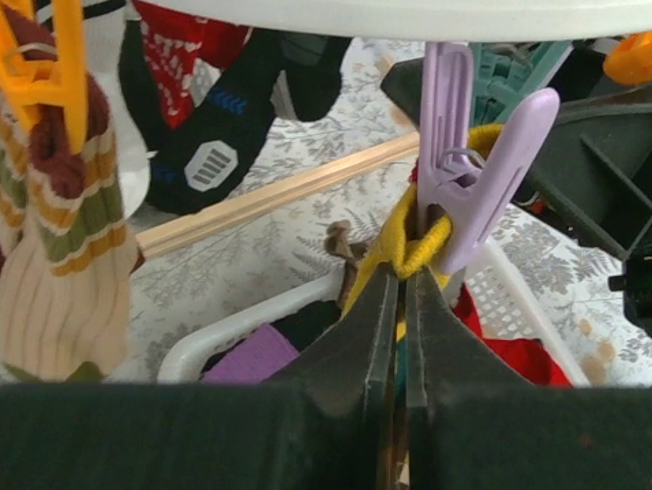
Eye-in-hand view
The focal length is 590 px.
how big is the sock @ (x=206, y=157) lengthwise
[A] 164 mm [B] 299 mm [C] 49 mm [D] 90 mm

[A] 164 mm

Check whether the width of the sock @ (x=206, y=157) is under 160 mm.
[A] No [B] Yes

[B] Yes

Could you figure out which of the purple clip @ (x=467, y=189) and the sock @ (x=206, y=157) is farther away?
[A] the sock [B] the purple clip

[A] the sock

